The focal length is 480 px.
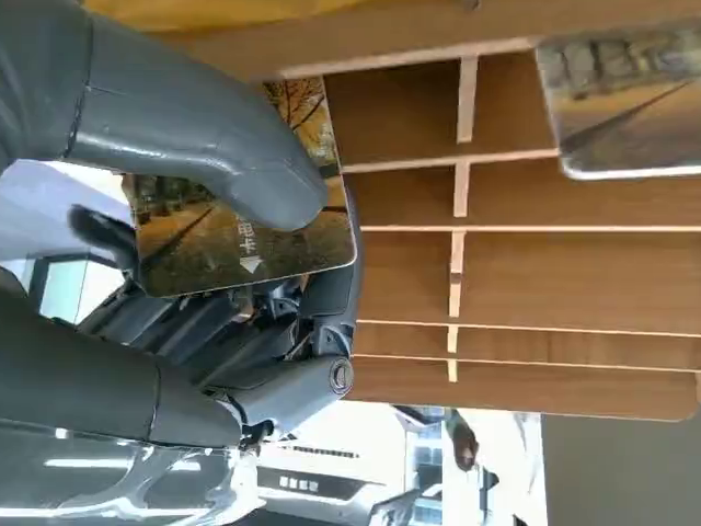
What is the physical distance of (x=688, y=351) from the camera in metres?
0.19

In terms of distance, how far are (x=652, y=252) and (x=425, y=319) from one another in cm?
8.7

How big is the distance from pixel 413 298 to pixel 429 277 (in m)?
0.01

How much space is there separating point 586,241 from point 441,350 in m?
0.07

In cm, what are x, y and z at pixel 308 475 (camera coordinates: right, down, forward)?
(-57.6, 285.9, 632.7)

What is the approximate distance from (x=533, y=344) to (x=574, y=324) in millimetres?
29

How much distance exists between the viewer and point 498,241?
0.20 m

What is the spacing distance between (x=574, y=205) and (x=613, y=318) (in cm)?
5.2

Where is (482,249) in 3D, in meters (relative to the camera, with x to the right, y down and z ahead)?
(0.054, -0.006, 0.202)

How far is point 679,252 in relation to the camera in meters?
0.18

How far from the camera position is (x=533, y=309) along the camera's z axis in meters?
0.19

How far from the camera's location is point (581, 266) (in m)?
0.19

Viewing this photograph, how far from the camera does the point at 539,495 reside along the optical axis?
0.78 m

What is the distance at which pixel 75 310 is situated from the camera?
306.7 centimetres

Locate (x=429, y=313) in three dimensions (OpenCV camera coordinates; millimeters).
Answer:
(32, 21, 198)

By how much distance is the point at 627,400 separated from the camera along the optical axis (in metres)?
0.21

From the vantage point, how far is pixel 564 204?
0.507ft
